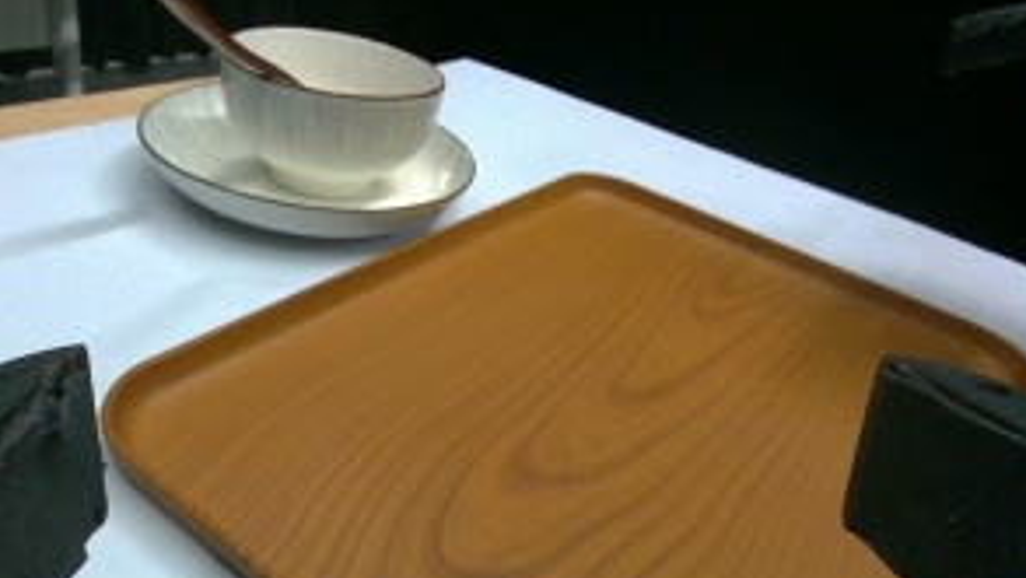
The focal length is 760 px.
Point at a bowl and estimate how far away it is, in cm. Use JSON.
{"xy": [337, 131], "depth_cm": 35.9}
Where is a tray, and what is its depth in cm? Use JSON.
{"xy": [502, 450], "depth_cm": 27.1}
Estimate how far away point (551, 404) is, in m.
0.30
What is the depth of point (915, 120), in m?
0.91
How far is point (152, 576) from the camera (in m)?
0.21
